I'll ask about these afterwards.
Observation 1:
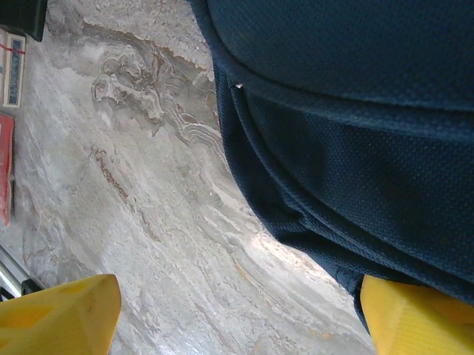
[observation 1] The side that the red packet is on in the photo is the left.
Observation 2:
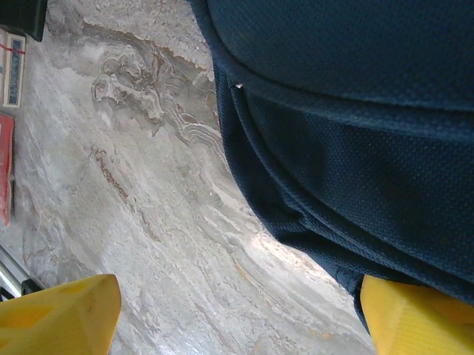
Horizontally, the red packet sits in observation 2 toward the left.
